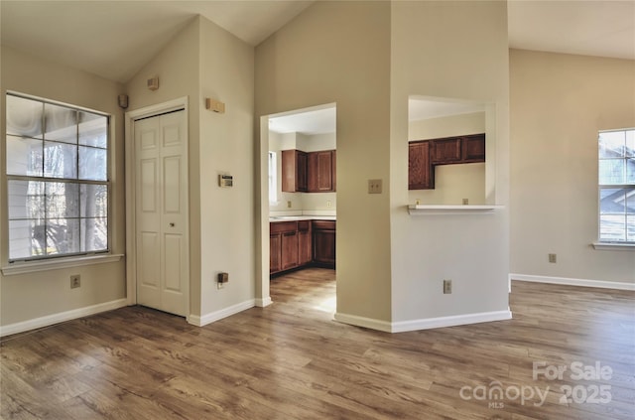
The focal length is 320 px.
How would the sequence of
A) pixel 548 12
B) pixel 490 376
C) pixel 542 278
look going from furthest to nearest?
pixel 542 278
pixel 548 12
pixel 490 376

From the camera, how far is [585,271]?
414 centimetres

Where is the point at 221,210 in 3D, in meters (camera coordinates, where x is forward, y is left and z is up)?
(3.09, 0.93, -0.01)

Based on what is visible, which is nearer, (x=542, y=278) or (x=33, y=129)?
(x=33, y=129)

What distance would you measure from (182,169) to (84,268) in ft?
4.63

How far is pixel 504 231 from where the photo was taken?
299 cm

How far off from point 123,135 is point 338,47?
246cm

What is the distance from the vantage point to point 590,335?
262cm

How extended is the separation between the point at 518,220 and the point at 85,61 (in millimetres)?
5466

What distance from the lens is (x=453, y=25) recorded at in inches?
112

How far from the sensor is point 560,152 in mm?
4223

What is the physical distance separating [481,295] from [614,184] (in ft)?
9.17

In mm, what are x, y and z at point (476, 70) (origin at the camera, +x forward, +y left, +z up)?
(2895, -1452, 1275)

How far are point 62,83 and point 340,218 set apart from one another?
2.92 m

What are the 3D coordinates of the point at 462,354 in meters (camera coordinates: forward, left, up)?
(2.29, -1.05, -1.05)

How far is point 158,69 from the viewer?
3.16 metres

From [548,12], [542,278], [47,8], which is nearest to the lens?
[47,8]

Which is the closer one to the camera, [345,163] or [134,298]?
[345,163]

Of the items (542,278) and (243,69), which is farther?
(542,278)

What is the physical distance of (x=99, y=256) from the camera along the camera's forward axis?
324 cm

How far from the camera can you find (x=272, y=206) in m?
5.86

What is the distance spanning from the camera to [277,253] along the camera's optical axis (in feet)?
15.5

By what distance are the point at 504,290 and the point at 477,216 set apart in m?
0.76
